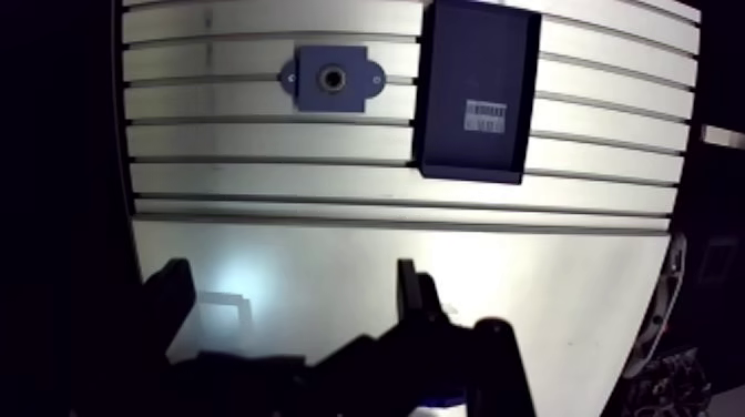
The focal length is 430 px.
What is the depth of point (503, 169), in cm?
50.5
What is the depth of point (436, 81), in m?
0.467
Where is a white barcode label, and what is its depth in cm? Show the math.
Location: (485, 112)
Edges: (483, 131), (486, 102)
Size in the image = sqrt((486 - 483)^2 + (131 - 102)^2) = 29 px
Real size: about 3.5 cm
Distance = focal length * real size / size in the image = 430 * 3.5 / 29 = 51.9 cm
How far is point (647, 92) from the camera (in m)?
0.474
